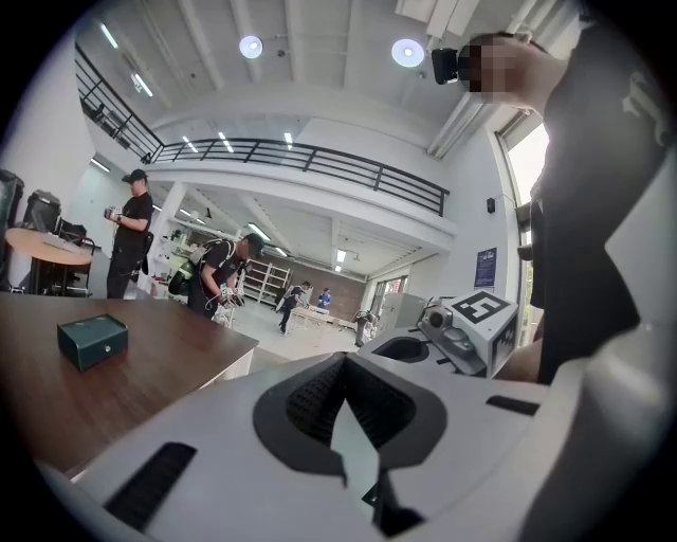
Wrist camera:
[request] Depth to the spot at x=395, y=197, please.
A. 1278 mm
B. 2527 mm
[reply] B. 2527 mm
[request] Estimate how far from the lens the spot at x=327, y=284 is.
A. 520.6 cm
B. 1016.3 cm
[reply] A. 520.6 cm
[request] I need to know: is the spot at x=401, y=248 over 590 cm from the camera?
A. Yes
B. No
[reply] B. No
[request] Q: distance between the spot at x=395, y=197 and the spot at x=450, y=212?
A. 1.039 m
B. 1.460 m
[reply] A. 1.039 m
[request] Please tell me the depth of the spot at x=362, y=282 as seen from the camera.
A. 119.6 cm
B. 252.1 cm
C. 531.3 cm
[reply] C. 531.3 cm
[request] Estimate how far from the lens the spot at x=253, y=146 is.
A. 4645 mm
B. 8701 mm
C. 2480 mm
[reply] C. 2480 mm
